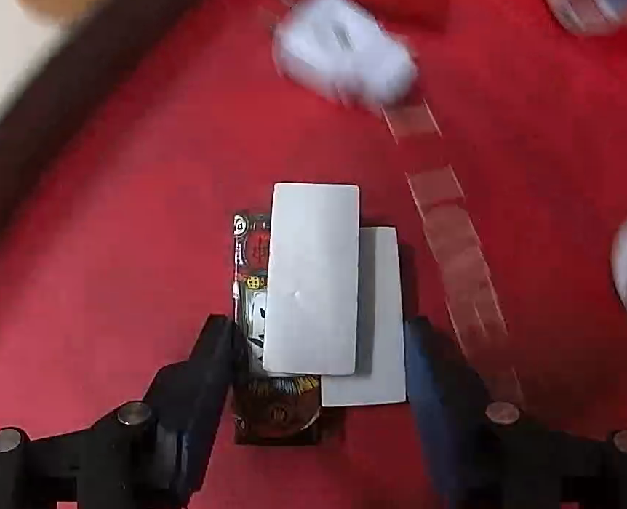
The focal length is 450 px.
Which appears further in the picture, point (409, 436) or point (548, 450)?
point (409, 436)

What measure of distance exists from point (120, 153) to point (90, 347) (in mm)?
61

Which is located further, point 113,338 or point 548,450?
point 113,338

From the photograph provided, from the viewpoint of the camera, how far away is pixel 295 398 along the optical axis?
111 millimetres

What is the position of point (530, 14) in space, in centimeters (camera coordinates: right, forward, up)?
(9.7, 16.0, 10.4)

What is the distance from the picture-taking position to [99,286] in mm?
122

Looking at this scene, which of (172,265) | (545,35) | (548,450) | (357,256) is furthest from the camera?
(545,35)

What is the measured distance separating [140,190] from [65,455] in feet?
0.279

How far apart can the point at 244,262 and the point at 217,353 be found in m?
0.034

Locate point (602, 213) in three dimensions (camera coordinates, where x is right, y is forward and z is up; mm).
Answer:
(108, 142, 13)

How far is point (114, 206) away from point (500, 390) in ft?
0.432

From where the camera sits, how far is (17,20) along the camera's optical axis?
13.5 centimetres

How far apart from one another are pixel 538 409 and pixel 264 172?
0.380 ft

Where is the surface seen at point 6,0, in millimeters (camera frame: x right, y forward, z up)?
(-135, 137, 107)

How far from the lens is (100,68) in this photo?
13.4 centimetres

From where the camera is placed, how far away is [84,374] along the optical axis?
0.116m

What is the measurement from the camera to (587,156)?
0.480 feet

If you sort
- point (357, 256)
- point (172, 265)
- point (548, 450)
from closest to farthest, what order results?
point (548, 450), point (357, 256), point (172, 265)

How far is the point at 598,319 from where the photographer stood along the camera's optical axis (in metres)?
0.133

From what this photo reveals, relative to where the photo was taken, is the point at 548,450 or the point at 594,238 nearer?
the point at 548,450

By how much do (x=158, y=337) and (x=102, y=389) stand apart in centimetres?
2.4

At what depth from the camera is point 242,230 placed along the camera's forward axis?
124 millimetres

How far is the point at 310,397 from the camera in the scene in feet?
0.361
